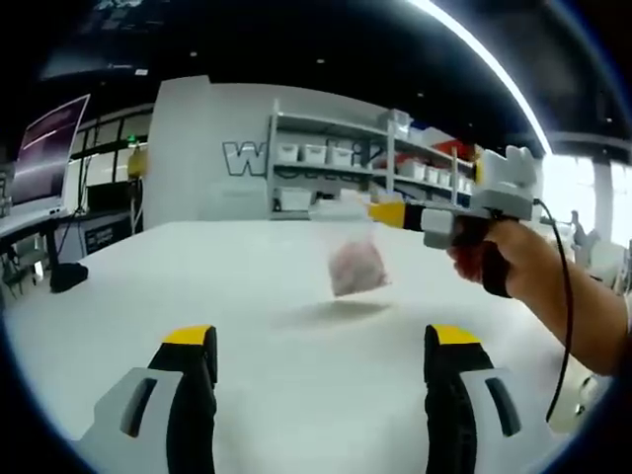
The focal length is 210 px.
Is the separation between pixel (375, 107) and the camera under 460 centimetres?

yes

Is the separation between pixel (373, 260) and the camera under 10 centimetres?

no

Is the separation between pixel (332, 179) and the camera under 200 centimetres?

no

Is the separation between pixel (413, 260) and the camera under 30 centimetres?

no

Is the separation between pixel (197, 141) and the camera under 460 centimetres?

yes

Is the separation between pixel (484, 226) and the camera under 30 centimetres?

yes

